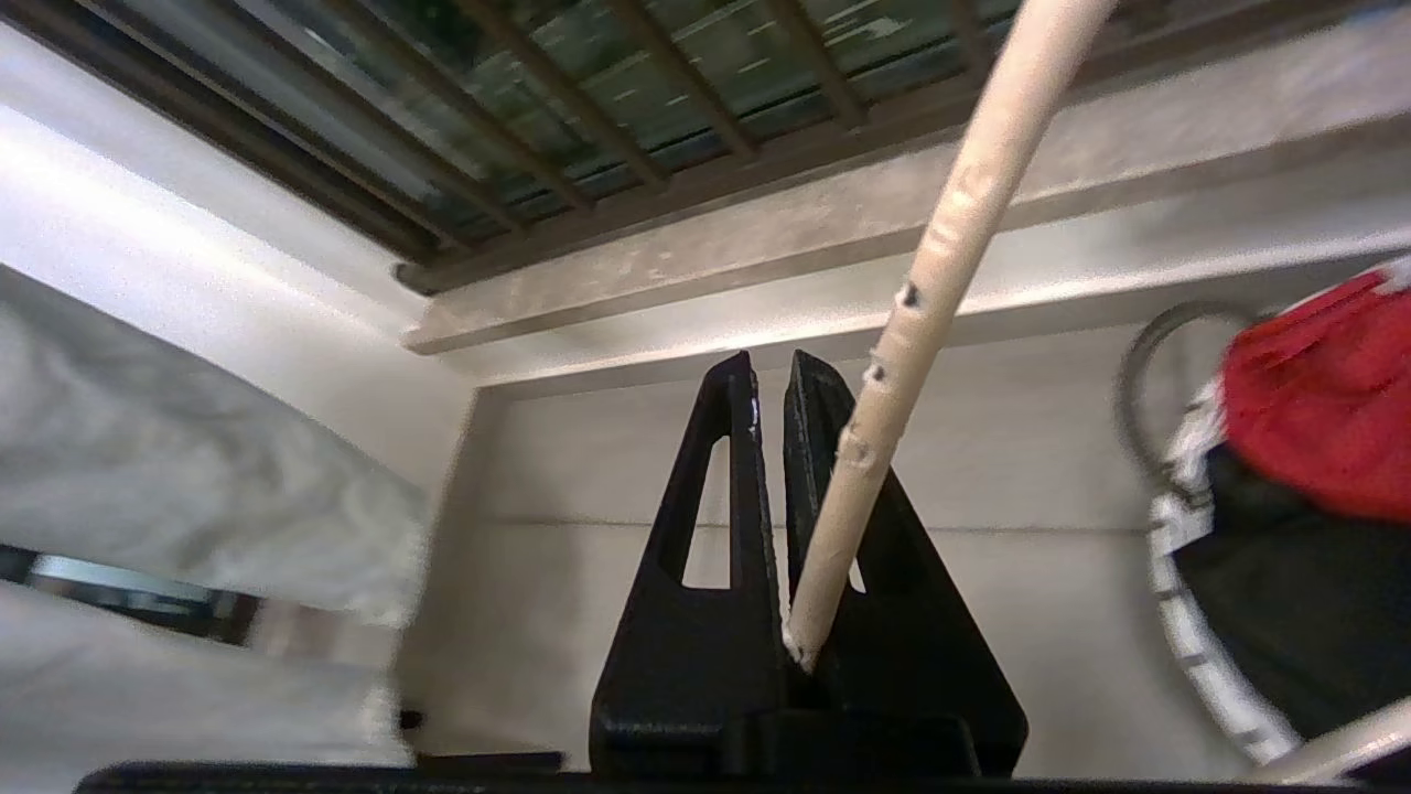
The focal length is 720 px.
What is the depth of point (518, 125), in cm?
85.7
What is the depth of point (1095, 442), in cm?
79.9
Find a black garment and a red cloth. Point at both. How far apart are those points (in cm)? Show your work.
Black garment: at (1295, 575), depth ≈ 39.2 cm
Red cloth: at (1320, 362), depth ≈ 40.9 cm
Offset in the image plane ≈ 12.3 cm
Depth offset = 40.9 − 39.2 = 1.7 cm
Total distance = √(offset in the image plane² + depth offset²) = √(12.3² + 1.7²) = 12.4 cm
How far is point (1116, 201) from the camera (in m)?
0.627
